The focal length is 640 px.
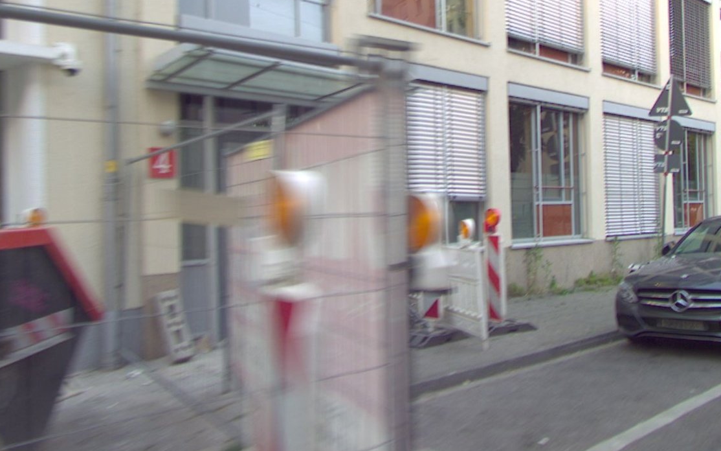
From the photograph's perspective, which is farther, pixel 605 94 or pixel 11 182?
pixel 605 94

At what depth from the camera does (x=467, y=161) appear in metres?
10.0

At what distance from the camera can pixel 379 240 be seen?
9044mm

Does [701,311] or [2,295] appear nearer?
[2,295]

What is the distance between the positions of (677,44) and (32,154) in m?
14.9

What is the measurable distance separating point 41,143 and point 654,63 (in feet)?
43.1

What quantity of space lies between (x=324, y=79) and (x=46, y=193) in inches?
142

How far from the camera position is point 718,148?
54.1 ft

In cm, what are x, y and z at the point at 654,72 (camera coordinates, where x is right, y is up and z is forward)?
(663, 332, 1450)

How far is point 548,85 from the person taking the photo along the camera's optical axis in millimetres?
11339

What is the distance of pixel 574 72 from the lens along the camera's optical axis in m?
11.9

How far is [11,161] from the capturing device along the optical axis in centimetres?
613

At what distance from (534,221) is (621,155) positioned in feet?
10.4

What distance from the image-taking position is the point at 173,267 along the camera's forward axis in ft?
22.2

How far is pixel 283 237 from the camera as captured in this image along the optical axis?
7.97 metres

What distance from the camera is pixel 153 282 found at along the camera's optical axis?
6.64 metres

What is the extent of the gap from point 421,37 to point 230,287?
361cm

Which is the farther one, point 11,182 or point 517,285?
point 517,285

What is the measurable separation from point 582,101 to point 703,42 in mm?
6451

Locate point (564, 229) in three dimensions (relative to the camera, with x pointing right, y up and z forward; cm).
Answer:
(382, -7, 1210)

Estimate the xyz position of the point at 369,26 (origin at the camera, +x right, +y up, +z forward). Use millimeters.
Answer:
(32, 646, 2154)

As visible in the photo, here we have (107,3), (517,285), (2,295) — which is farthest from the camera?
(517,285)

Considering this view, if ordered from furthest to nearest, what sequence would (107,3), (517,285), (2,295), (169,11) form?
1. (517,285)
2. (2,295)
3. (169,11)
4. (107,3)
